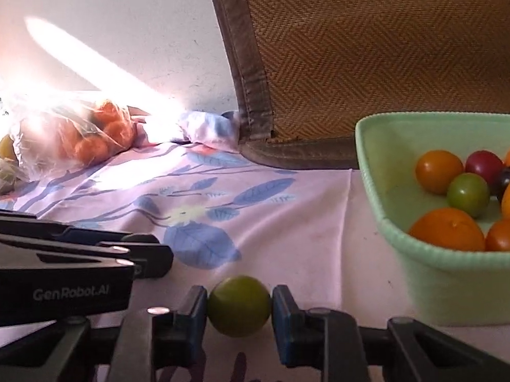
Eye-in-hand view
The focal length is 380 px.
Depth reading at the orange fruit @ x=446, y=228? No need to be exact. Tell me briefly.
Maybe 16 cm.
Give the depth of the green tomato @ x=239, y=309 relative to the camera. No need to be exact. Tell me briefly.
Depth: 13 cm.
